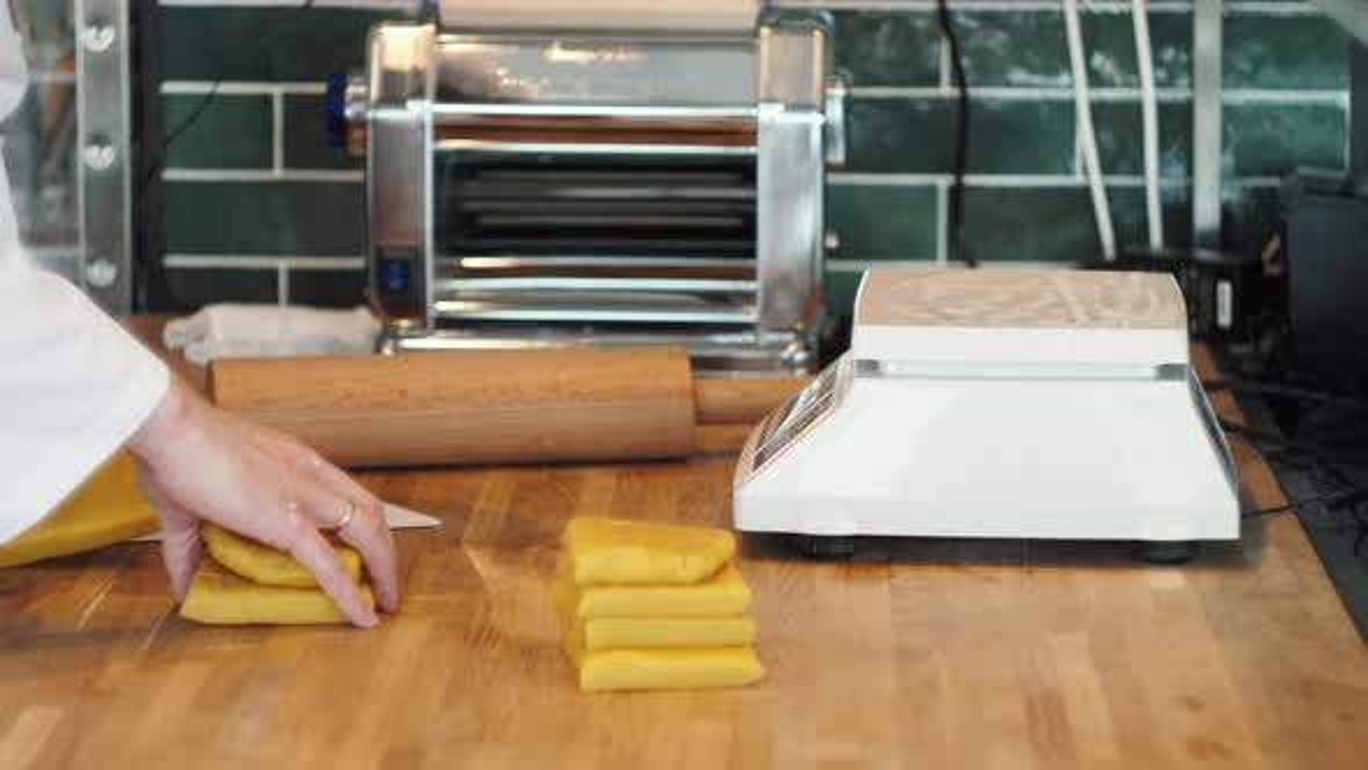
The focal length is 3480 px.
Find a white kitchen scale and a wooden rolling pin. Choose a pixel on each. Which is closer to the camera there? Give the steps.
White kitchen scale: pixel (1000, 420), depth: about 198.3 cm
Wooden rolling pin: pixel (495, 404), depth: about 225.1 cm
Comparison: 198.3 < 225.1
Closer to the camera: white kitchen scale
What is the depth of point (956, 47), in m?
2.88
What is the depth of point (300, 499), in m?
1.85
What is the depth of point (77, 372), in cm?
174.4
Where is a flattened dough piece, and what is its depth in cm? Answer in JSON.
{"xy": [256, 601], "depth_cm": 188.1}
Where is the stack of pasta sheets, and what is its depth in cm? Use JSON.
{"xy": [655, 606], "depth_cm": 177.7}
